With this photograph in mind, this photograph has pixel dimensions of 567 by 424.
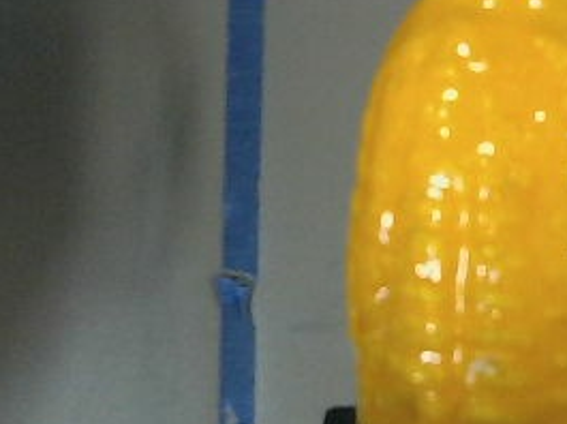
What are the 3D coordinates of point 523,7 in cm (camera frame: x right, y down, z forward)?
(2.9, -2.5, 11.6)

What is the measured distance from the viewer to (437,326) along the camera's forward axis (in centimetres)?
11.4

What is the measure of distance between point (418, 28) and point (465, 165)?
20 mm

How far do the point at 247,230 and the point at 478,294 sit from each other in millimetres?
171

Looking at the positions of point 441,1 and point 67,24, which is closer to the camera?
point 441,1

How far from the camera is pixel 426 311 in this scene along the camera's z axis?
0.377 ft

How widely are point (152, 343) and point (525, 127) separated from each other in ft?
0.639

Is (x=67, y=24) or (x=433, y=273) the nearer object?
(x=433, y=273)

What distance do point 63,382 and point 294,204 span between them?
82 mm

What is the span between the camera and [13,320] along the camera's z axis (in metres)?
0.293

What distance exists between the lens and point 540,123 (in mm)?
112

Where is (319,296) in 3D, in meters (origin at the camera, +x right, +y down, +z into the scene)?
(0.010, 0.023, 0.282)

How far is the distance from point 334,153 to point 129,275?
67mm

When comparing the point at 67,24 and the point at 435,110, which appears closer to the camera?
the point at 435,110

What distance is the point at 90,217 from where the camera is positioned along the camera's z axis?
11.22 inches

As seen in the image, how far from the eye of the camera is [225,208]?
0.280 metres

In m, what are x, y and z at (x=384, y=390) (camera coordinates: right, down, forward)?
(0.012, 0.021, 0.121)

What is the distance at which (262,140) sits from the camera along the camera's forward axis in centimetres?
27.5

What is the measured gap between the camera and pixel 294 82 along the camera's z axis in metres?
0.271

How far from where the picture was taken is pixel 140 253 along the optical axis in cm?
28.5

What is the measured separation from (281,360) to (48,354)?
0.214 ft
